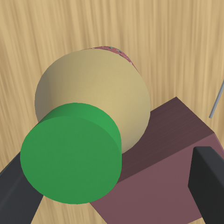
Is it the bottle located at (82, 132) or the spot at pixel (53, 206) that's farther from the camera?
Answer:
The spot at pixel (53, 206) is farther.
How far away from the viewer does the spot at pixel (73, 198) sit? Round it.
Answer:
Roughly 0.06 m.
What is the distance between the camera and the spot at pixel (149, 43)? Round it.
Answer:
It's roughly 0.20 m from the lens.
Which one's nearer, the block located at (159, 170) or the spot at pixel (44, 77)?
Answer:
the spot at pixel (44, 77)
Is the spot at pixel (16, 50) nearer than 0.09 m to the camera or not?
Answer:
No.
